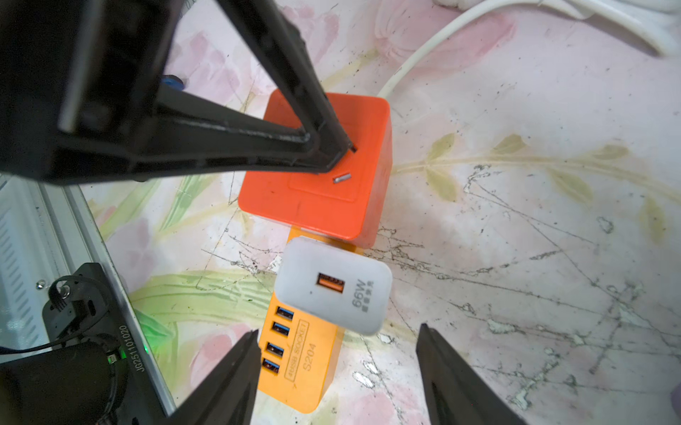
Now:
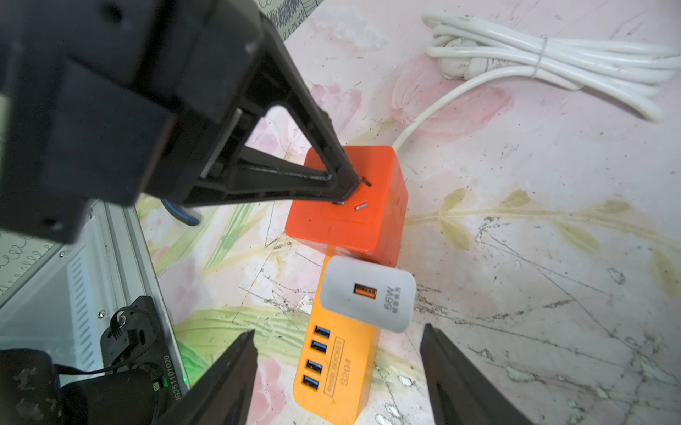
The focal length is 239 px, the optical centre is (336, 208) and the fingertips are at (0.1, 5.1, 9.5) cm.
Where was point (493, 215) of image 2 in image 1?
[484, 163]
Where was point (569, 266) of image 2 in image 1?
[559, 216]
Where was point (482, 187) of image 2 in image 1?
[474, 131]
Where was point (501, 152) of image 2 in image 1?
[497, 91]
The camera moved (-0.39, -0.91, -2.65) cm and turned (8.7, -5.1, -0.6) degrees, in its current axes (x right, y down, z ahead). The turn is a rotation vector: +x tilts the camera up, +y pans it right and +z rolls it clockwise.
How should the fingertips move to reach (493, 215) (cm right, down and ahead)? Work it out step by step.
Match in image 1: (484, 163)
Lens distortion: small
Corrected for the turn = (484, 163) rotated by (-8.7, 5.1, 0.6) degrees = (513, 200)
Disparity in x = 513 - 493 = 20 px
Pixels from centre = 513 - 336 = 177 px
Depth = (focal length * move right - pixels from centre * move ahead) / disparity = (239 * (-0.39) - 177 * (-2.65)) / 20 = (-93.21 - (-469.05)) / 20 = 375.84 / 20 = 18.8 cm
Right of the camera = (x - centre x) * depth / focal length = (493 - 336) * 18.8 / 239 = 12.3 cm
Down from the camera = (y - centre y) * depth / focal length = (215 - 208) * 18.8 / 239 = 0.6 cm
From the fingertips = (right, down, depth) - fingertips = (12.3, 0.6, 18.8) - (0.1, 5.1, 9.5) = (12.2, -4.5, 9.3) cm
Would the fingertips close on that exact spot? no
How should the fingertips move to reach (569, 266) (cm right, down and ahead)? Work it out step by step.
Match in image 1: (559, 216)
Lens distortion: small
Corrected for the turn = (559, 216) rotated by (-8.7, 5.1, 0.6) degrees = (607, 258)
Disparity in x = 607 - 569 = 38 px
Pixels from centre = 607 - 336 = 271 px
Depth = (focal length * move right - pixels from centre * move ahead) / disparity = (239 * (-0.39) - 271 * (-2.65)) / 38 = (-93.21 - (-718.15)) / 38 = 624.94 / 38 = 16.4 cm
Right of the camera ~ 16.0 cm
Down from the camera ~ 3.7 cm
From the fingertips = (right, down, depth) - fingertips = (16.0, 3.7, 16.4) - (0.1, 5.1, 9.5) = (15.9, -1.4, 6.9) cm
Would the fingertips close on that exact spot? no
